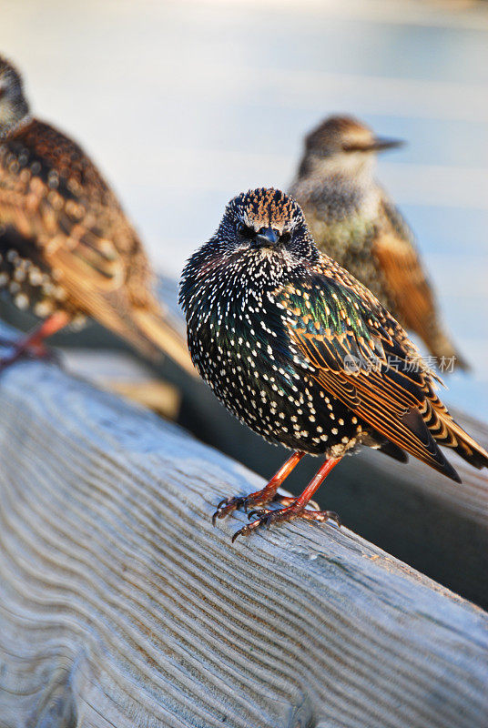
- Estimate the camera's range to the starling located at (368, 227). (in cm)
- approx. 69.4cm
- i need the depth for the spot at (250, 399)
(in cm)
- approx. 52.3cm
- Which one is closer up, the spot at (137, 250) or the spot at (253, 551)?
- the spot at (253, 551)
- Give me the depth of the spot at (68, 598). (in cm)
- approx. 52.5cm
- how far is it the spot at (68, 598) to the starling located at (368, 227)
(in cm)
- approx. 27.5cm
